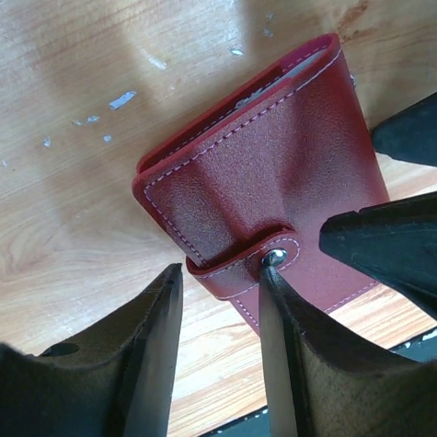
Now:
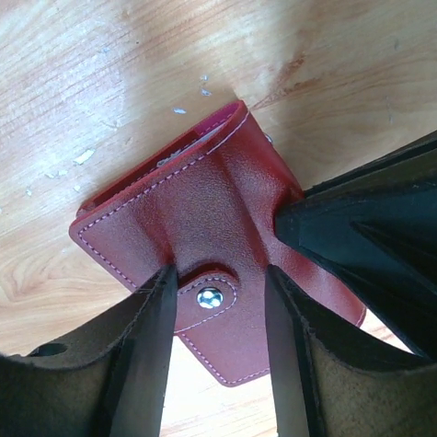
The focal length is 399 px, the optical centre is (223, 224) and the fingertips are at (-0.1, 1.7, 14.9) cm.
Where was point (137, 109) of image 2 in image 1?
[192, 45]
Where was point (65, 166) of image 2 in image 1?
[97, 110]
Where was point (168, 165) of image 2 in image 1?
[251, 105]
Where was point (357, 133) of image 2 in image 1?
[397, 89]
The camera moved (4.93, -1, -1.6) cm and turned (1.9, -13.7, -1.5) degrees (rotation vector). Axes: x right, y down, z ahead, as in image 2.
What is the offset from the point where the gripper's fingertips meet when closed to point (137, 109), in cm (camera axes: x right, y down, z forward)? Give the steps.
In image 1: (192, 45)
Lens distortion: small
Corrected for the turn = (192, 45) rotated by (-1.9, 13.7, 1.5) degrees = (292, 59)
Shift in x = 292 - 137 = 155 px
Pixels from centre = 292 - 223 = 69 px
Depth = (focal length · move right - pixels from centre · move ahead) / shift = (399 · 4.93 - 69 · (-1.6)) / 155 = (1967.07 - (-110.4)) / 155 = 2077.47 / 155 = 13.4 cm
Right of the camera = (x - centre x) · depth / focal length = (137 - 223) · 13.4 / 399 = -2.9 cm
Down from the camera = (y - centre y) · depth / focal length = (109 - 224) · 13.4 / 399 = -3.9 cm
Offset = (right, down, depth) - fingertips = (-2.9, -3.9, 13.4) - (-0.1, 1.7, 14.9) = (-2.8, -5.6, -1.5) cm
Would closing now pinch that exact spot? no
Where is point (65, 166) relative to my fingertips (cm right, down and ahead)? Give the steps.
In image 1: (97, 110)
Lens distortion: small
Corrected for the turn = (97, 110) rotated by (-1.9, 13.7, 1.5) degrees = (200, 127)
Shift in x = 200 - 65 = 135 px
Pixels from centre = 200 - 223 = -23 px
Depth = (focal length · move right - pixels from centre · move ahead) / shift = (399 · 4.93 - (-23) · (-1.6)) / 135 = (1967.07 - 36.8) / 135 = 1930.27 / 135 = 14.3 cm
Right of the camera = (x - centre x) · depth / focal length = (65 - 223) · 14.3 / 399 = -5.7 cm
Down from the camera = (y - centre y) · depth / focal length = (166 - 224) · 14.3 / 399 = -2.1 cm
Offset = (right, down, depth) - fingertips = (-5.7, -2.1, 14.3) - (-0.1, 1.7, 14.9) = (-5.6, -3.8, -0.6) cm
Would closing now pinch that exact spot? no
